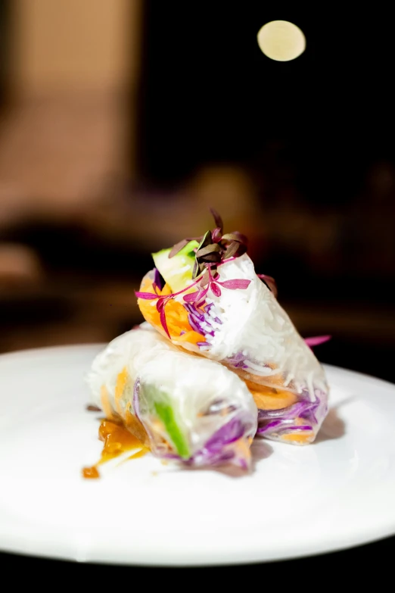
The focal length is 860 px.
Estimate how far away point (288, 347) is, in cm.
30.6
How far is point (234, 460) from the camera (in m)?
0.269
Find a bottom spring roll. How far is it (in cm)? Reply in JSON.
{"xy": [175, 401], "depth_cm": 27.5}
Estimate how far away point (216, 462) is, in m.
0.271
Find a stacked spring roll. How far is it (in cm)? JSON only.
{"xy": [237, 330], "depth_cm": 29.4}
